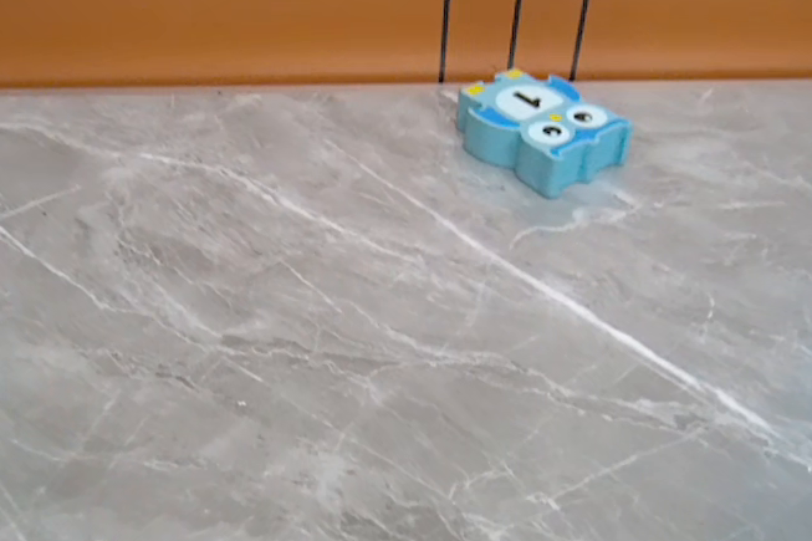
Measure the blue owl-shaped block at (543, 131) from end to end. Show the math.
Real size ≈ 7.5 cm
Endpoints: (467, 88), (606, 167)
Apparent size = √((606 − 467)² + (167 − 88)²) = 160 px
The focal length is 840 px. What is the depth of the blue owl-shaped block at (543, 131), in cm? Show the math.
Depth = focal length × real size / apparent size = 840 × 7.5 / 160 = 39.4 cm
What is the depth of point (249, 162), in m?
0.387
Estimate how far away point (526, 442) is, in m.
0.266
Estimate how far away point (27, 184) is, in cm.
37.8
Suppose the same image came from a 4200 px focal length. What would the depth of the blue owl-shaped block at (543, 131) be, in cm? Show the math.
Depth = focal length × real size / apparent size = 4200 × 7.5 / 160 = 196.9 cm
